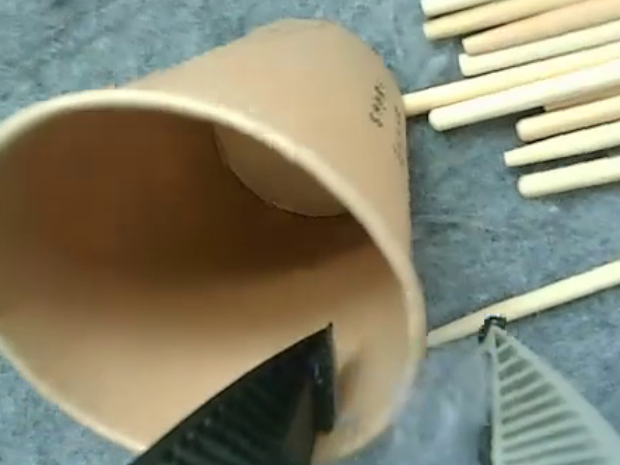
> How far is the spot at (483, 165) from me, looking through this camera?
around 6.6 inches
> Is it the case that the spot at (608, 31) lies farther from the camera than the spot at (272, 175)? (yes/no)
no
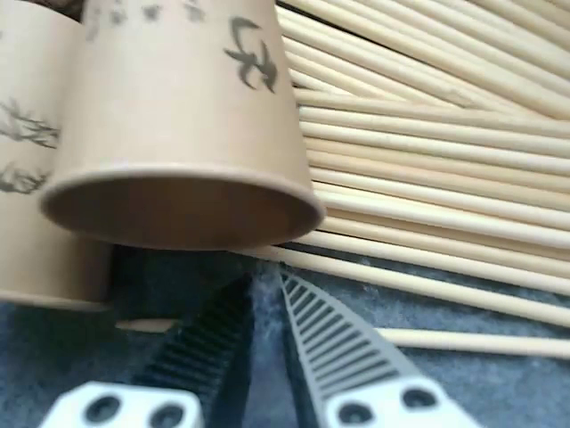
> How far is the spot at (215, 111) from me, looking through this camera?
around 3.7 inches
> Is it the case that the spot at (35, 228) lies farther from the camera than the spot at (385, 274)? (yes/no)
no
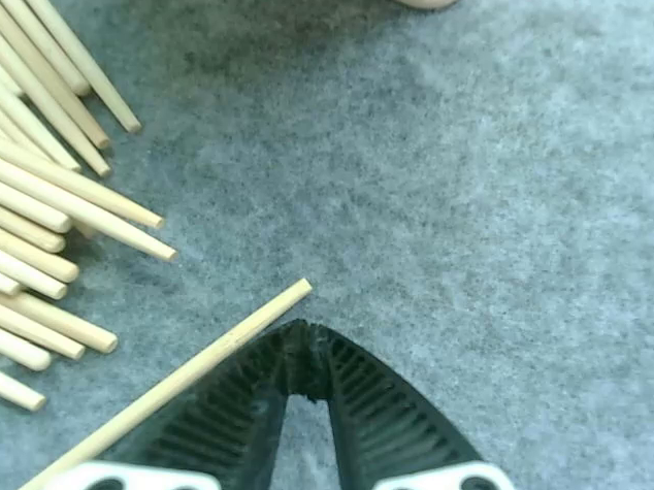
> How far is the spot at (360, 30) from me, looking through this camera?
around 6.2 inches
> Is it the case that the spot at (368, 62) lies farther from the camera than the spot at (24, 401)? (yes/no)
yes
